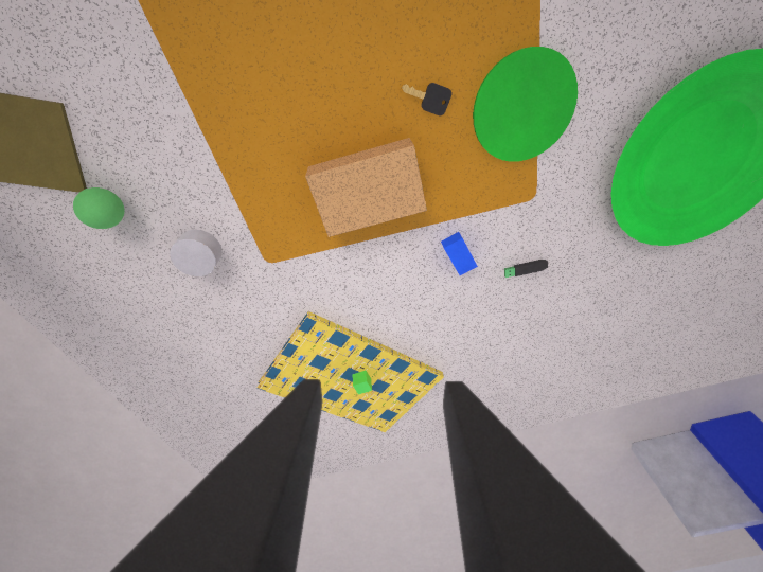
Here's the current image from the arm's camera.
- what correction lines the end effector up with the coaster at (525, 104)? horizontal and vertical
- right: 13.3 centimetres / up: 8.3 centimetres
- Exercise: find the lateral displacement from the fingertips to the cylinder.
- left: 20.0 centimetres
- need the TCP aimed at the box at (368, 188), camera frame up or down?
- up
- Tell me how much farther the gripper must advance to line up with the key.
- 28.6 centimetres
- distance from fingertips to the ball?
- 35.8 centimetres
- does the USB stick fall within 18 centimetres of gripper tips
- no
